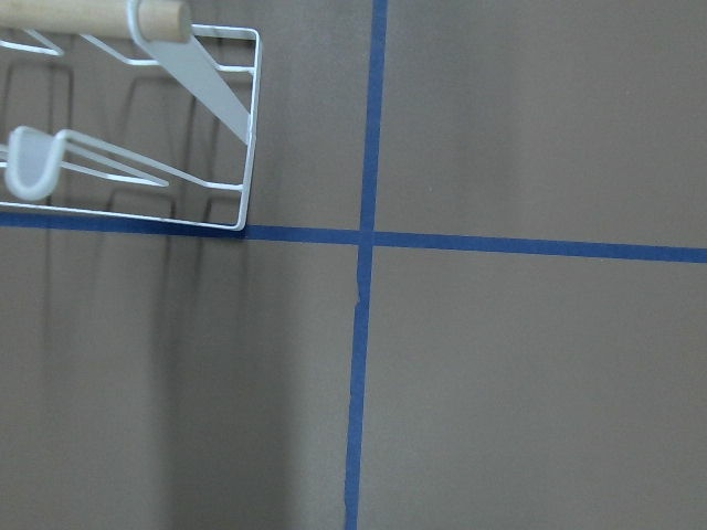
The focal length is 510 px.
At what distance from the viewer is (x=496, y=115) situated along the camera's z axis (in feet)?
1.134

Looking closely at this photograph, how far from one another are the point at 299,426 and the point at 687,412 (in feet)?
0.865

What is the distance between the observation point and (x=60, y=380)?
34.8 centimetres

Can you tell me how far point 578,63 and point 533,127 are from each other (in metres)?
0.053

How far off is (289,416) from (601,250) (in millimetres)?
239

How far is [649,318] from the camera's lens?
345mm

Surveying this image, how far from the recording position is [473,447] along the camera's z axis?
13.65 inches

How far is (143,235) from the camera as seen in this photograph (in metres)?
0.347

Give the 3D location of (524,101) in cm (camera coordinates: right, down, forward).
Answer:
(11.5, -11.0, 34.5)

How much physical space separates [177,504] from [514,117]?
349mm

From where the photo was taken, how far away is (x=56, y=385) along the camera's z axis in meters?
0.348

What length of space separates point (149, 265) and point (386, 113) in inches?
7.52

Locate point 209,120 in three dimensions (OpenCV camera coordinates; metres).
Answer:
(-0.099, -0.097, 0.346)

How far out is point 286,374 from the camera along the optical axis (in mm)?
347

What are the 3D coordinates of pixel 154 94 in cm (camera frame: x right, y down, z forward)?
(-13.6, -11.4, 34.6)

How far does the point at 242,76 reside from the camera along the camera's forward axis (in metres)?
0.344

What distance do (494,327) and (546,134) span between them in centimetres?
13.5

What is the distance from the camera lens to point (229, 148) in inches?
13.62
